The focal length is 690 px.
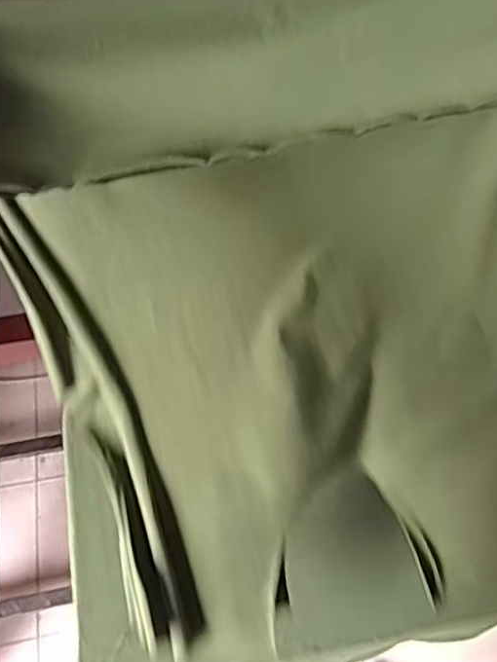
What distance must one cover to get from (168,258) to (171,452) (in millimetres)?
157

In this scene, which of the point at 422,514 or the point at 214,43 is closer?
the point at 214,43

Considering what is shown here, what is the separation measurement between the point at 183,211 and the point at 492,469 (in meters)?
0.326

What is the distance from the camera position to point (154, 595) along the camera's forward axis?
555 mm

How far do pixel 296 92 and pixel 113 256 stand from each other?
18.7cm

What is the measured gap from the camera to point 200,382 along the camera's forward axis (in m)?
0.537

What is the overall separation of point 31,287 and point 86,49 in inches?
7.16

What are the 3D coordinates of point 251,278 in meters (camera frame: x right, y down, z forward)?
(0.003, -0.041, 0.504)

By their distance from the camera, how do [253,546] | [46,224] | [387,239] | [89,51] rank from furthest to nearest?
[253,546] → [387,239] → [46,224] → [89,51]

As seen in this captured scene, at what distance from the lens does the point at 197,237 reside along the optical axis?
0.480 metres

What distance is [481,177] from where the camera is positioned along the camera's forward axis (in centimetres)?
47.4

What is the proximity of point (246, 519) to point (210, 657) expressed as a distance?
104 millimetres

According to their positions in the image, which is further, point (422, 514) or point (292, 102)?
point (422, 514)

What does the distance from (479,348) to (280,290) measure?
6.55 inches

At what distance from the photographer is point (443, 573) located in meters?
0.587

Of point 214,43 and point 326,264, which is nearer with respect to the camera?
point 214,43

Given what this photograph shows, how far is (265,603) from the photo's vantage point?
0.564 meters

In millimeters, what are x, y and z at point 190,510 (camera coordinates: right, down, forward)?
(-44, 137, 559)

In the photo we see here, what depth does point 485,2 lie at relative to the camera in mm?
349

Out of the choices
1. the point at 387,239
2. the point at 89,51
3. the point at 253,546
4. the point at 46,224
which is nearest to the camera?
the point at 89,51

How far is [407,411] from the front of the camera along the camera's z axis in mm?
563

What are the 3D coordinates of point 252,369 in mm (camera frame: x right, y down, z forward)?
(4, 26, 535)

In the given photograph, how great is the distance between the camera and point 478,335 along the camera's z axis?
1.756ft
